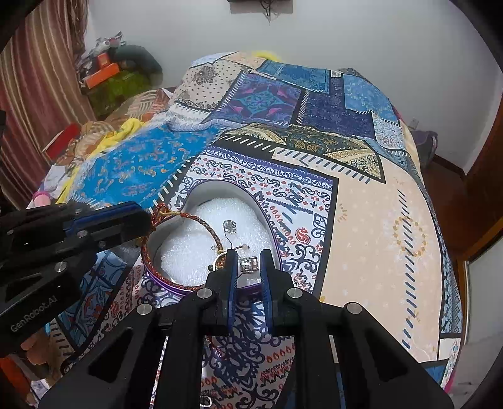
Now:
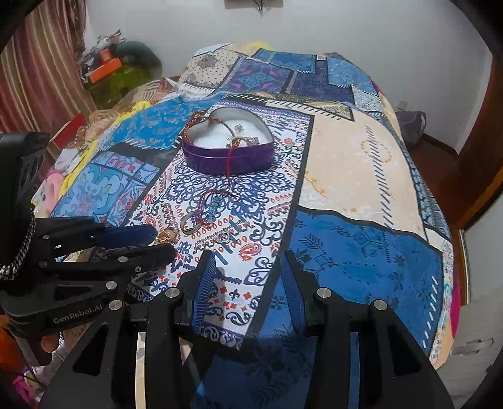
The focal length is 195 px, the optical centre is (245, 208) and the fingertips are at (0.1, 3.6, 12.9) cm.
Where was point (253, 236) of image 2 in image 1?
[240, 405]
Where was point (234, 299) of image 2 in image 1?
out of view
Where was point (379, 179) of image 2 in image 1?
[408, 289]
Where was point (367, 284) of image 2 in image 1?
out of view
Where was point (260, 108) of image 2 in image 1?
[264, 163]
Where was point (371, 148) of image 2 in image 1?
[405, 232]
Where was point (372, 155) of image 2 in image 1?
[405, 246]
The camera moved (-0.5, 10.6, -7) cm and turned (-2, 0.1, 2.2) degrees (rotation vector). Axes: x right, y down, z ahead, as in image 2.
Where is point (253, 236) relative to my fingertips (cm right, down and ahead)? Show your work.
In image 1: (240, 405)
Lens distortion: too large to triangulate
Depth by eye ≈ 15.3 cm
Right of the camera = (x - centre x) × depth / focal length = (253 - 245) × 15.3 / 195 = 0.6 cm
Down from the camera = (y - centre y) × depth / focal length = (236 - 208) × 15.3 / 195 = 2.2 cm
Offset = (right, down, depth) - fingertips = (0.6, 2.2, 15.3) - (0.1, 3.6, 12.9) = (0.5, -1.4, 2.4) cm
Is that point where the fingertips would close? no
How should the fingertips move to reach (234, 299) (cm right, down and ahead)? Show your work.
In image 1: out of view, so can't triangulate
Depth by eye ≈ 11.3 cm
Right of the camera ≈ -0.7 cm
Down from the camera ≈ 5.7 cm
Offset = (right, down, depth) - fingertips = (-0.7, 5.7, 11.3) - (0.1, 3.6, 12.9) = (-0.8, 2.1, -1.6) cm
Is that point where the fingertips would close? maybe
